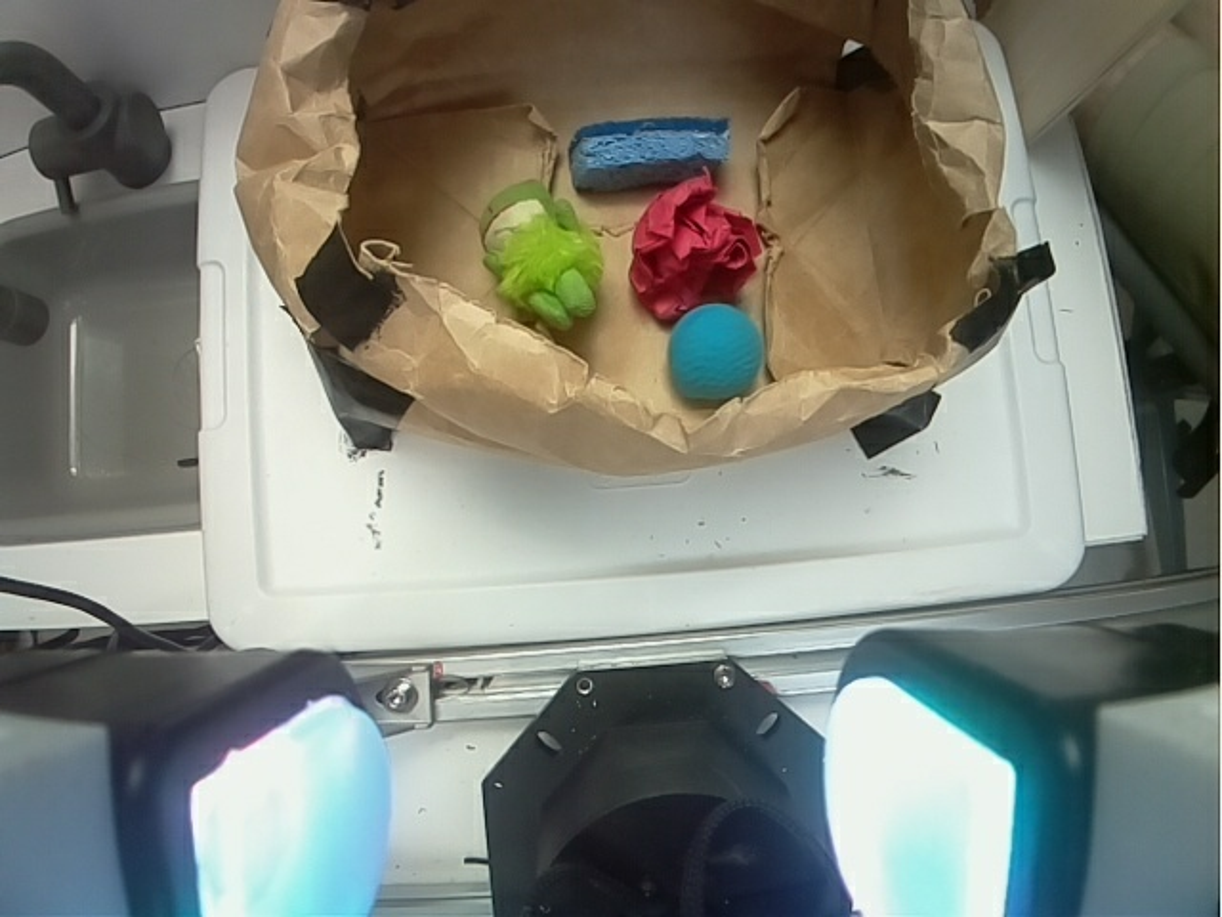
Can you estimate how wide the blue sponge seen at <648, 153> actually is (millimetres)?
Width-wise, the blue sponge seen at <648, 153> comes in at 27 mm.
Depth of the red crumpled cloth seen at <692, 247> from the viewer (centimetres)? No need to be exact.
The distance between the lens and the red crumpled cloth seen at <692, 247> is 25 cm.
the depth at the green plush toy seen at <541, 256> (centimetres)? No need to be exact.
The green plush toy seen at <541, 256> has a depth from the camera of 25 cm.
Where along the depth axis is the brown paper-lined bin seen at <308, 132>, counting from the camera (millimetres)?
The camera sees the brown paper-lined bin seen at <308, 132> at a depth of 193 mm.
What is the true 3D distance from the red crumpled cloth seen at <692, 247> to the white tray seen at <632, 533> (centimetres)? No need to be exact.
The direct distance between the red crumpled cloth seen at <692, 247> and the white tray seen at <632, 533> works out to 13 cm.
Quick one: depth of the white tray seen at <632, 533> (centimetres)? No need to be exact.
In this image, the depth of the white tray seen at <632, 533> is roughly 29 cm.
